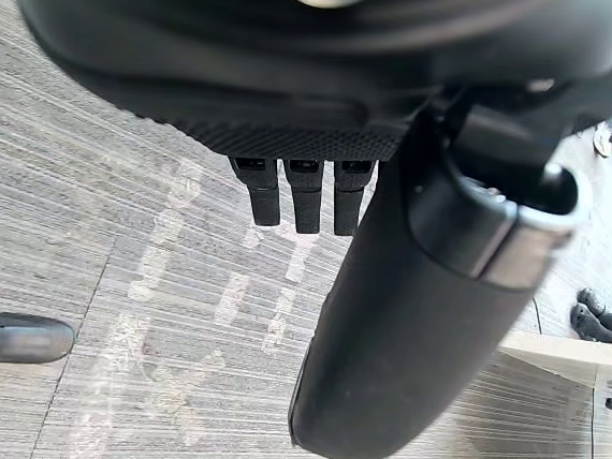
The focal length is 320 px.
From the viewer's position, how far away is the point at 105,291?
0.56 metres

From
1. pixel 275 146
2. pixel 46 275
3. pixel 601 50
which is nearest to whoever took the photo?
pixel 601 50

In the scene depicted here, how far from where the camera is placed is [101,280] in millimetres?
558

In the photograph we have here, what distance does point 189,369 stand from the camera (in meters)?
0.61

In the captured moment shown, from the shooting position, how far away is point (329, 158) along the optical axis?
3.56 inches

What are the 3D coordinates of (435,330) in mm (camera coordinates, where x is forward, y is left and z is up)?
(49, -21, -16)

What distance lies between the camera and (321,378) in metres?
0.06

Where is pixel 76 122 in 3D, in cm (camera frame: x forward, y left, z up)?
(54.8, 35.5, 16.5)

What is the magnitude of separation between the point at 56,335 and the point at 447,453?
1078 mm

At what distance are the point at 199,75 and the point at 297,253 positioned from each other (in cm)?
70.1

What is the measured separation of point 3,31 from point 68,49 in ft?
2.17

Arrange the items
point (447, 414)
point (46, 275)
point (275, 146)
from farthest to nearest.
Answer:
point (447, 414) → point (46, 275) → point (275, 146)

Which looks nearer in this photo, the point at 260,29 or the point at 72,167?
the point at 260,29

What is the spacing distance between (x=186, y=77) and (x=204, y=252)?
622 millimetres

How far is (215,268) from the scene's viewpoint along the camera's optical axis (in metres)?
0.65

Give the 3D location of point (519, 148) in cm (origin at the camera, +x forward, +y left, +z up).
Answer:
(4.6, -3.2, 1.2)

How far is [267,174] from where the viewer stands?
5.28 inches

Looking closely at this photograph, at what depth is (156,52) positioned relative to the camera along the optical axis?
46mm

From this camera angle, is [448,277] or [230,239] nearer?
[448,277]

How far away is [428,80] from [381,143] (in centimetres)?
3.2

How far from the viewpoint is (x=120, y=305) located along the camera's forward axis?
1.867 feet

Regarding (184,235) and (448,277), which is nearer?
(448,277)

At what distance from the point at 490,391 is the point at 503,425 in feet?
0.54
